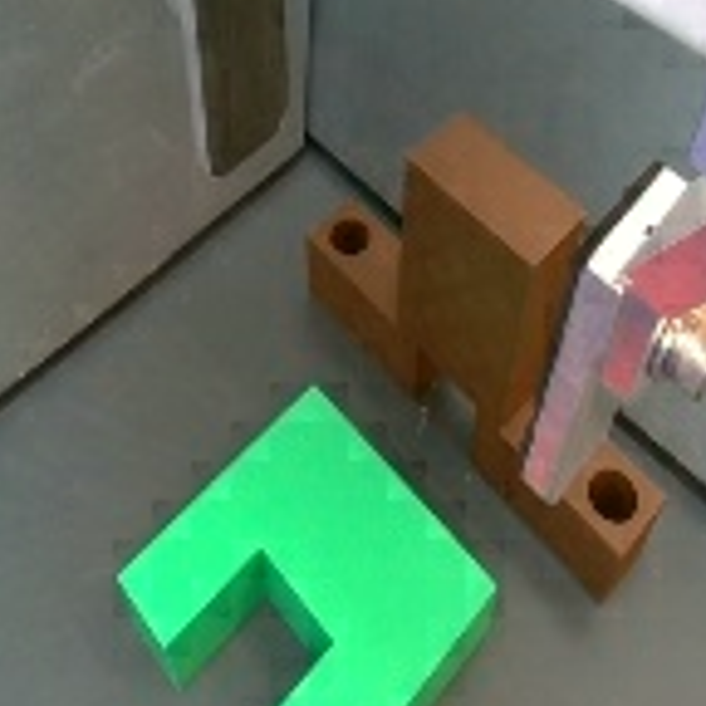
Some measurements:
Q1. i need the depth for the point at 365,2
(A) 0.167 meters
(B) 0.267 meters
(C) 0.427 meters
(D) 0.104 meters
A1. (C)

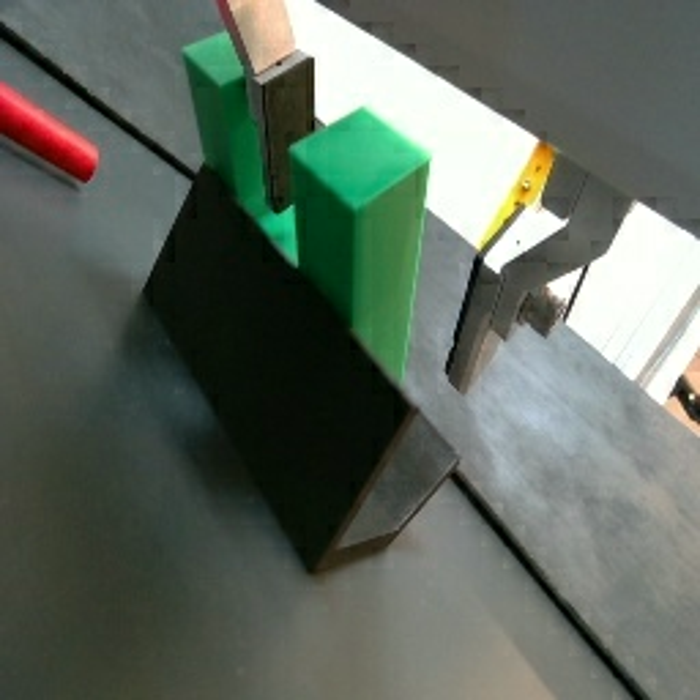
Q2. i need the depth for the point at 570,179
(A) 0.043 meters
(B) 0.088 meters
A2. (B)

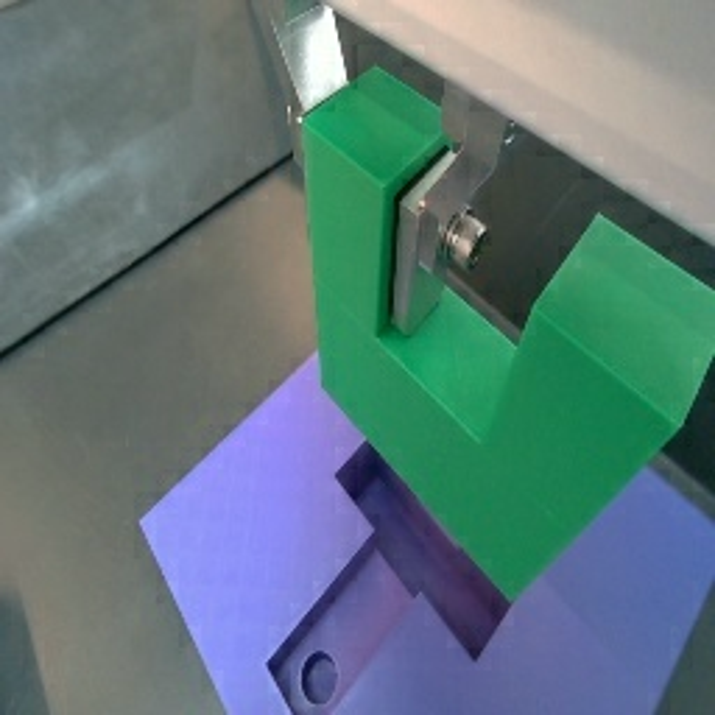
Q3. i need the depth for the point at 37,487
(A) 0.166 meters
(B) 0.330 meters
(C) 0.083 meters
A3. (B)

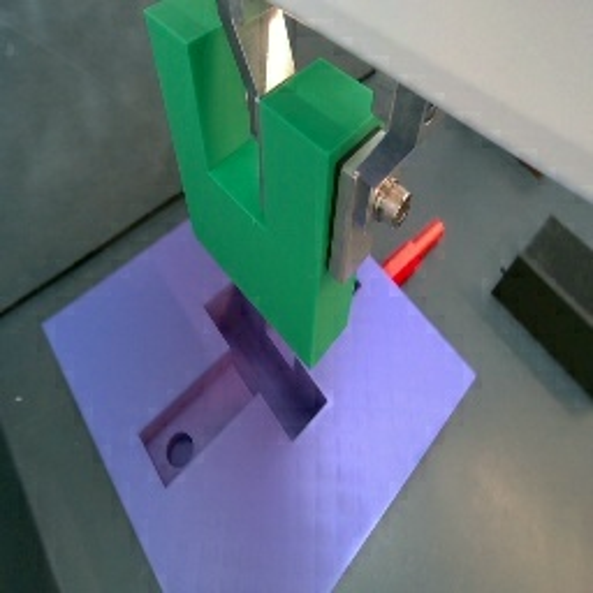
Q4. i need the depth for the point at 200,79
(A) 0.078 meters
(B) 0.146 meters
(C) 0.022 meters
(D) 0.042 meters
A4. (B)

